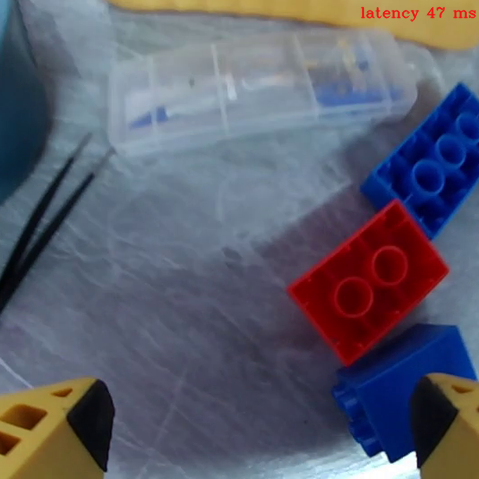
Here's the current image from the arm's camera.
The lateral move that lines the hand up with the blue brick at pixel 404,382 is 4 cm to the right.
